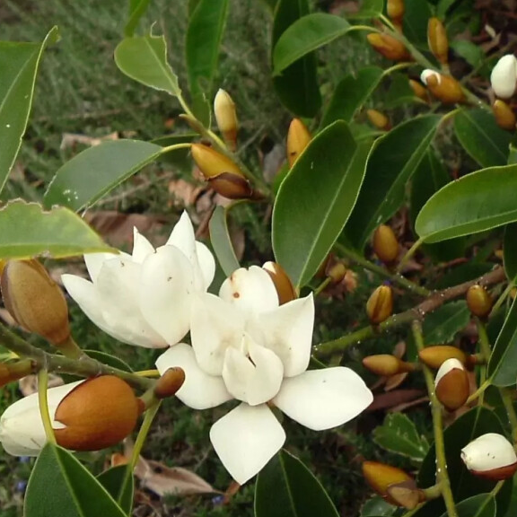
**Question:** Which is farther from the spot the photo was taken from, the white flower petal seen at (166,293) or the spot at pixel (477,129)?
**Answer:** the spot at pixel (477,129)

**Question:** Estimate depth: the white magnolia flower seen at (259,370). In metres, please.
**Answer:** 0.254 m

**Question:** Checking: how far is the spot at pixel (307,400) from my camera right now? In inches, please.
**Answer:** 10.3 in

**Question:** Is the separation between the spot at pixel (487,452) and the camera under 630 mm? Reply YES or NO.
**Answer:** YES

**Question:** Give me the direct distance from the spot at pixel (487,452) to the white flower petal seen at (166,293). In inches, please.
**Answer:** 3.7 in

